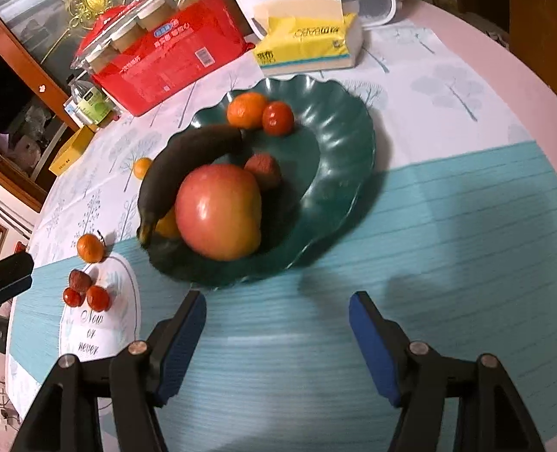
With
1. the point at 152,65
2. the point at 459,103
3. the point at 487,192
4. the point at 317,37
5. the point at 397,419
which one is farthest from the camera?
the point at 152,65

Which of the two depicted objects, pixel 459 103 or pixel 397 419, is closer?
pixel 397 419

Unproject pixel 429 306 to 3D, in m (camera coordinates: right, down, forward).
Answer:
(0.091, 0.049, 0.135)

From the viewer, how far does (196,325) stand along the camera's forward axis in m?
0.10

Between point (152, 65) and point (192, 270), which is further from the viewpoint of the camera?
point (152, 65)

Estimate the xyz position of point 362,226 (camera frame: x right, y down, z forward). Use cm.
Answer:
(5.9, 0.0, 17.8)

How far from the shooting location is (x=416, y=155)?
18.7 cm

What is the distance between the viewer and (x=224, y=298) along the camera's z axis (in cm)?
19.2

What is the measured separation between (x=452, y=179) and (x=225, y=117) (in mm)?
250

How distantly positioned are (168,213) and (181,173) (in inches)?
1.47

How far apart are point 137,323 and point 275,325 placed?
0.468 feet

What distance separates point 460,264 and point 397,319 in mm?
54

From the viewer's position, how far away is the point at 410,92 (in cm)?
22.2

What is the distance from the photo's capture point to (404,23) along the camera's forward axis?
299mm

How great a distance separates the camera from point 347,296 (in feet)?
0.52

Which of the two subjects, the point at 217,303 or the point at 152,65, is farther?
the point at 152,65

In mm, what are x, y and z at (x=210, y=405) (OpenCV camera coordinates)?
(-49, 129, 153)

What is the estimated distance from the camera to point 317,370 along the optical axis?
14.3 cm

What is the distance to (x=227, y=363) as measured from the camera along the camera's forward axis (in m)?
0.17

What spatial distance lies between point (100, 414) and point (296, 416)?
22.0cm

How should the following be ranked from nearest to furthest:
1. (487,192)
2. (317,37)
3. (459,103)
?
(487,192) < (459,103) < (317,37)

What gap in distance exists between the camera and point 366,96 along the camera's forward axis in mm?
240

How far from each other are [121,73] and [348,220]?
488 millimetres
